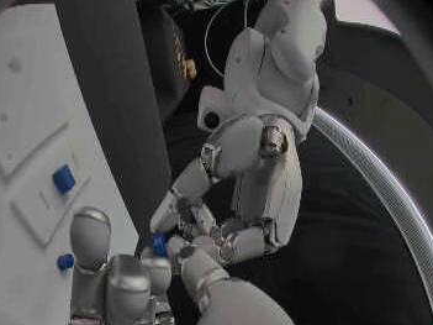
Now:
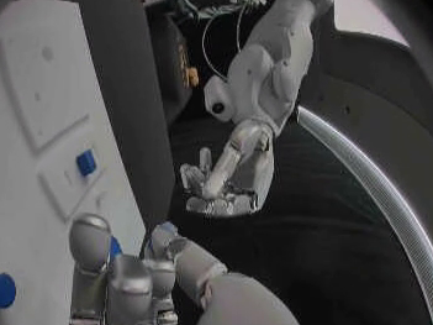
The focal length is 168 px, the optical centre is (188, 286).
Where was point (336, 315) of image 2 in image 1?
[338, 315]
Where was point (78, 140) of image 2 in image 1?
[55, 153]
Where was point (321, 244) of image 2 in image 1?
[323, 239]
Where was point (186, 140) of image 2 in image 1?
[184, 133]
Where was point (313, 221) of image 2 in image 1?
[315, 216]
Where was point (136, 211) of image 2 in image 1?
[127, 219]
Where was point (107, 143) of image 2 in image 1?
[91, 150]
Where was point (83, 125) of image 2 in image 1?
[60, 134]
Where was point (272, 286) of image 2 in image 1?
[272, 285]
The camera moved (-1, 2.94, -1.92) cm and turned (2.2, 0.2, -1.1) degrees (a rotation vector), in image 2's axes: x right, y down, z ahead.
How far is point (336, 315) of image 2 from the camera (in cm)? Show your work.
Same point in image 1: (338, 315)
Lens distortion: too large to triangulate
Depth by eye ≈ 58.3 cm
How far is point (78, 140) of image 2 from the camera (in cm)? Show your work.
Same point in image 1: (55, 153)
Lens distortion: too large to triangulate
Depth by eye ≈ 15.5 cm
